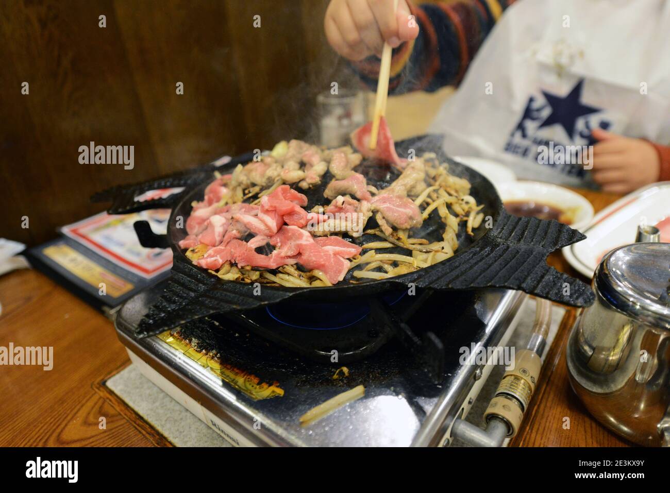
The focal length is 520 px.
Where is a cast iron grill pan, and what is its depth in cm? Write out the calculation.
Position in the image: (464, 270)
Edge pixels: (172, 270), (584, 236)
Span in the image = √((584 - 172)² + (270 - 236)²) = 413 px
True span ≈ 31.4 cm
Depth = focal length · true span / span in the image = 520 · 31.4 / 413 = 39.5 cm
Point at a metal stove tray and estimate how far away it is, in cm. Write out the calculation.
Position in the image: (313, 381)
Edge pixels: (135, 355), (487, 372)
Span in the image = √((487 - 135)² + (372 - 355)²) = 352 px
True span ≈ 28.3 cm
Depth = focal length · true span / span in the image = 520 · 28.3 / 352 = 41.8 cm
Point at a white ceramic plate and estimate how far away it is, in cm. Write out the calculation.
Position in the image: (549, 199)
Edge pixels: (500, 184), (592, 211)
Span in the image = √((592 - 500)² + (211 - 184)²) = 96 px
True span ≈ 14.3 cm
Depth = focal length · true span / span in the image = 520 · 14.3 / 96 = 77.5 cm
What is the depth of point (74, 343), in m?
0.573
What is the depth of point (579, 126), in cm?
93.5
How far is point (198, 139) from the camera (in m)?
0.911
